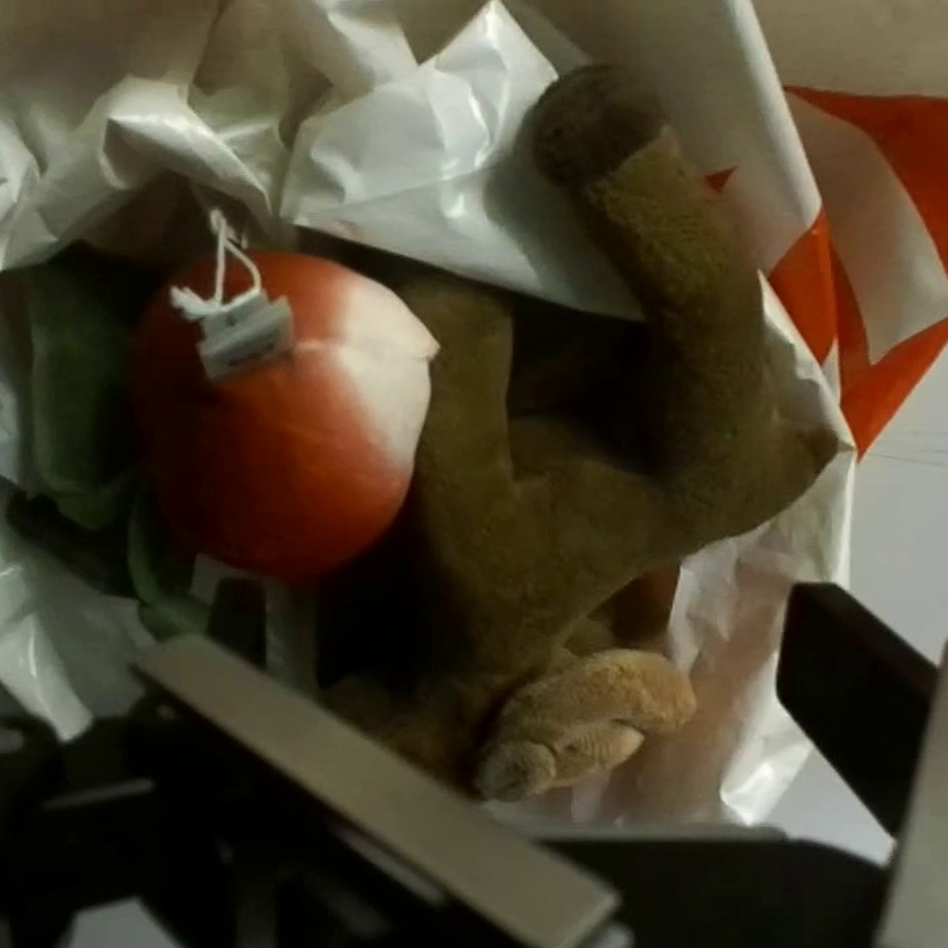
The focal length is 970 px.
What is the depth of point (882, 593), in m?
0.324
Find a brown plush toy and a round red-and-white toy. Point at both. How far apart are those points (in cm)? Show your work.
Brown plush toy: pixel (537, 540), depth ≈ 22.9 cm
Round red-and-white toy: pixel (274, 449), depth ≈ 21.1 cm
Offset across the image ≈ 6.5 cm
Depth offset = 22.9 - 21.1 = 1.8 cm
Straight-line distance = sqrt(offset across the image^2 + depth offset^2) = sqrt(6.5^2 + 1.8^2) = 6.7 cm
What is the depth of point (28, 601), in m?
0.320
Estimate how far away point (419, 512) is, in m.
0.228
